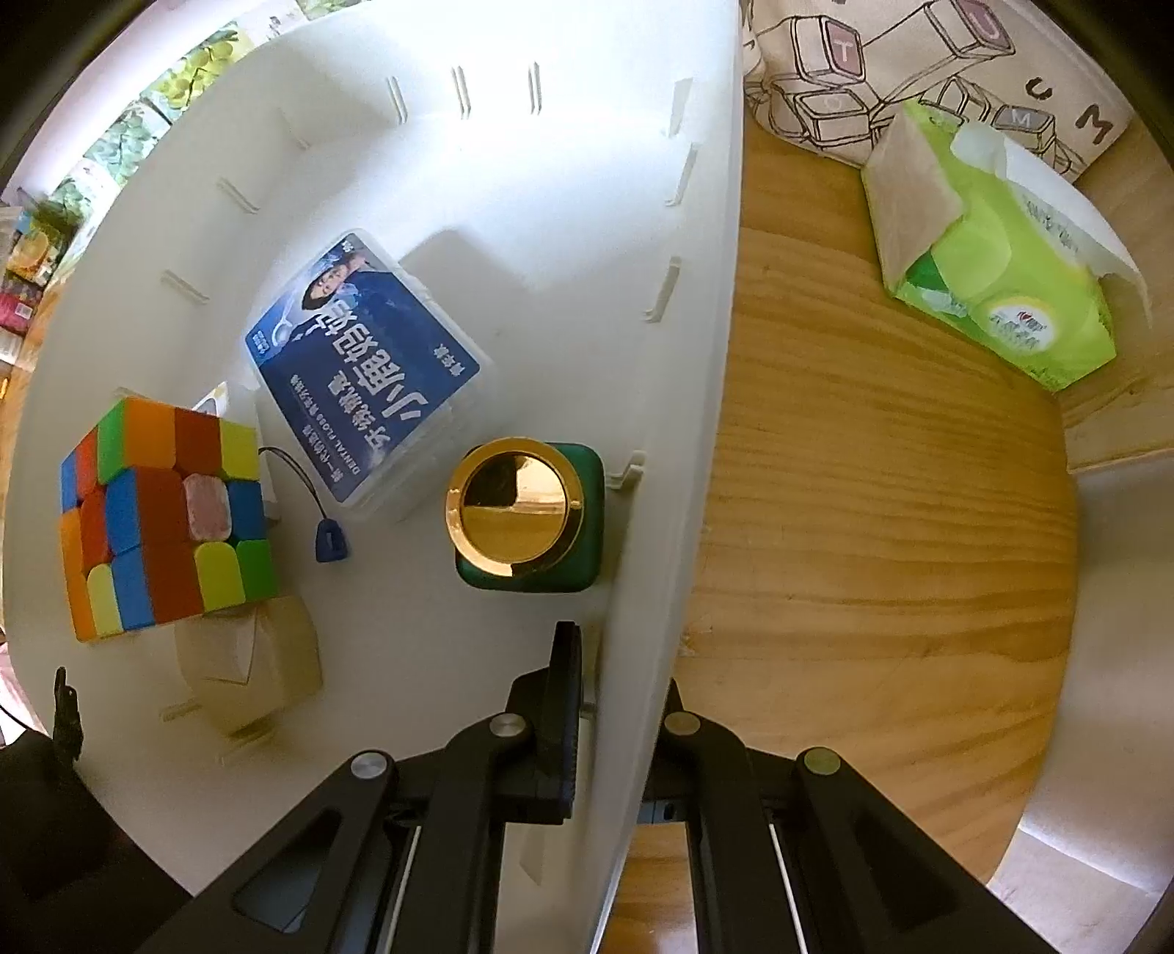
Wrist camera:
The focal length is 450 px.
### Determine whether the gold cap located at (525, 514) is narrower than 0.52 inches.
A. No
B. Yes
A. No

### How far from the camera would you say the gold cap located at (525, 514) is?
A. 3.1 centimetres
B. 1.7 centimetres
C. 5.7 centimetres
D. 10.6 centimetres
D. 10.6 centimetres

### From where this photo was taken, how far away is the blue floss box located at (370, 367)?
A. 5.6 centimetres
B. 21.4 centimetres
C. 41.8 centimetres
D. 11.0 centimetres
D. 11.0 centimetres

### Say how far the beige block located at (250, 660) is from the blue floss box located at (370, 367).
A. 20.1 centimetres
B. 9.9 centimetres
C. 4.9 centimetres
B. 9.9 centimetres

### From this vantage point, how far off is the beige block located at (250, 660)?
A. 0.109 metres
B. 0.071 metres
A. 0.109 metres

